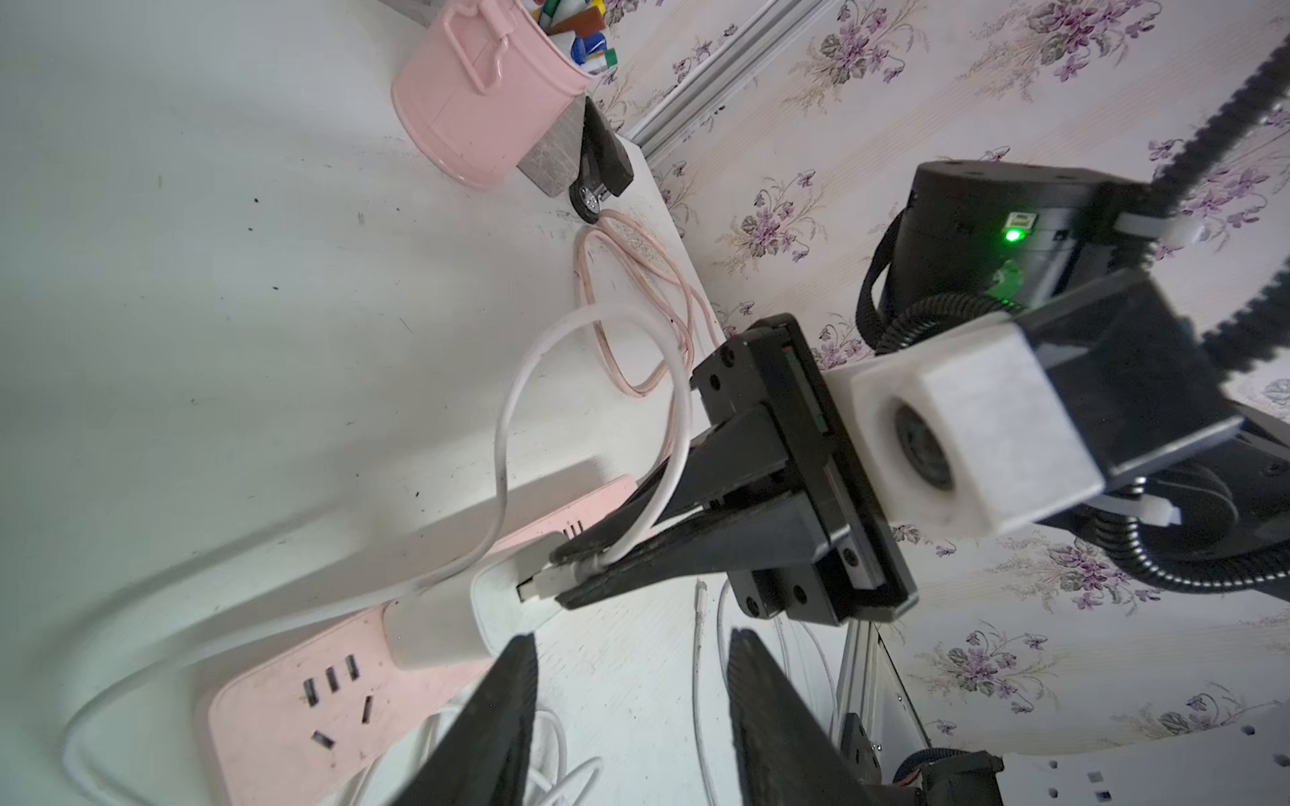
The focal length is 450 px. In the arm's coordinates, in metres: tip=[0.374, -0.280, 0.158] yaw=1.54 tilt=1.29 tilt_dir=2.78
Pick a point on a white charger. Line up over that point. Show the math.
White charger: at (450, 625)
Where the gripper would land: (383, 706)
Offset right in the image: about -0.004 m
Offset up in the image: about 0.017 m
Image right, in the arm's axes = (cos(yaw), sin(yaw)) = (cos(1.54), sin(1.54)) = (0.031, 1.000)
Image up, in the arm's axes = (-sin(yaw), cos(yaw)) = (-1.000, 0.031)
Move = offset right * image right + offset up * image up = -0.004 * (0.031, 1.000) + 0.017 * (-1.000, 0.031) = (-0.017, -0.003) m
Target = tip + move = (0.374, -0.280) + (-0.017, -0.003) = (0.357, -0.283) m
Distance to move = sqrt((-0.017)^2 + (-0.003)^2) = 0.017 m
Lined up before the move (within 0.02 m)? 0.017 < 0.02, so yes
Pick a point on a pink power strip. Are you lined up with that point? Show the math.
Pink power strip: at (302, 720)
Where the gripper would land: (383, 706)
Offset right in the image: about -0.024 m
Offset up in the image: about -0.006 m
Image right, in the arm's axes = (cos(yaw), sin(yaw)) = (cos(1.54), sin(1.54)) = (0.031, 1.000)
Image up, in the arm's axes = (-sin(yaw), cos(yaw)) = (-1.000, 0.031)
Move = offset right * image right + offset up * image up = -0.024 * (0.031, 1.000) + (-0.006) * (-1.000, 0.031) = (0.005, -0.024) m
Target = tip + move = (0.374, -0.280) + (0.005, -0.024) = (0.379, -0.304) m
Distance to move = sqrt(0.005^2 + (-0.024)^2) = 0.025 m
Lined up (within 0.02 m)? 0.025 >= 0.02, so no
